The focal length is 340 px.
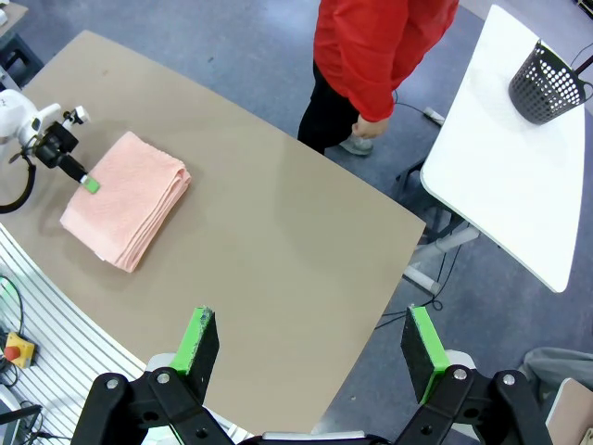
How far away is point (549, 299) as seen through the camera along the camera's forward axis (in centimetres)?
173.2

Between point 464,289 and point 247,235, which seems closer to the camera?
point 247,235

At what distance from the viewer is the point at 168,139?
0.733 metres

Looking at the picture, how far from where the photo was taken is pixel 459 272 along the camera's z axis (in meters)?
1.706

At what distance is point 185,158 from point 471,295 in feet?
5.379

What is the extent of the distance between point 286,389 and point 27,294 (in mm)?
756

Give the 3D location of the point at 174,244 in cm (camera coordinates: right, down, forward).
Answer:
(-25.9, 3.3, 67.3)

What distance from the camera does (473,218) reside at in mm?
790

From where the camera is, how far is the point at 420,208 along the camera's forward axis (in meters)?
1.485

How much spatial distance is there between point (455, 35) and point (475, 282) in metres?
2.020

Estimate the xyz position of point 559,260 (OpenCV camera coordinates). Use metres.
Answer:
(0.809, 0.098, 0.810)

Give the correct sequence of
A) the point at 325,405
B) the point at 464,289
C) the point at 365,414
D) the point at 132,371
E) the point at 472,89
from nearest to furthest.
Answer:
the point at 325,405 → the point at 132,371 → the point at 472,89 → the point at 365,414 → the point at 464,289

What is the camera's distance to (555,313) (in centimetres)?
171.0

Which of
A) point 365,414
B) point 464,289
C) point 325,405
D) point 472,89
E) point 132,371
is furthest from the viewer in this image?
point 464,289

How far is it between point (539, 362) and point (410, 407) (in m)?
0.802

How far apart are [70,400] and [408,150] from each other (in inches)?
77.52

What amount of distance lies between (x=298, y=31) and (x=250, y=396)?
2178 mm

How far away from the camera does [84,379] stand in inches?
26.82

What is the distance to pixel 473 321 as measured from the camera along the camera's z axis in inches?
64.59

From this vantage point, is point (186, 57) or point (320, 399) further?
point (186, 57)

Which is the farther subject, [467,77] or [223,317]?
[467,77]

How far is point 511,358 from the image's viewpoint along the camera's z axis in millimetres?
1601

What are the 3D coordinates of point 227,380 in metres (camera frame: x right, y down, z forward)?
(-0.141, 0.305, 0.615)
